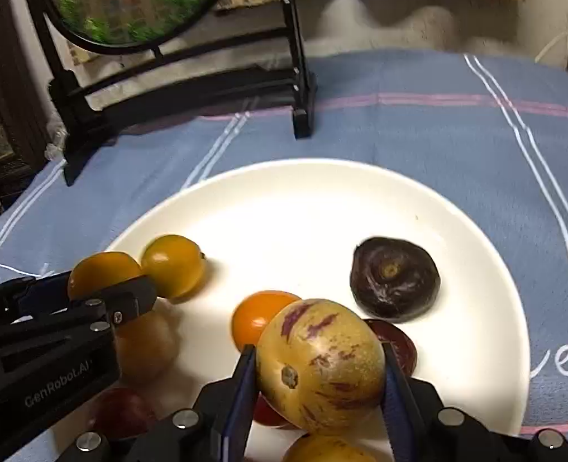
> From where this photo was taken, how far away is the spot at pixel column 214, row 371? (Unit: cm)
About 17.0 centimeters from the camera.
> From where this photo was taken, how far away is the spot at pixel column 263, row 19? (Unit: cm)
About 88.2 centimeters from the camera.
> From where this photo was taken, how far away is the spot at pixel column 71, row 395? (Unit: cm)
About 7.6 centimeters from the camera.
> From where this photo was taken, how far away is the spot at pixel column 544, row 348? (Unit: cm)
About 12.9 centimeters from the camera.
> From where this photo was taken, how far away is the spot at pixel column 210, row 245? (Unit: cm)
About 23.4 centimeters from the camera.
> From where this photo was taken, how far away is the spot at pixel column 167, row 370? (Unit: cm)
About 17.5 centimeters from the camera.
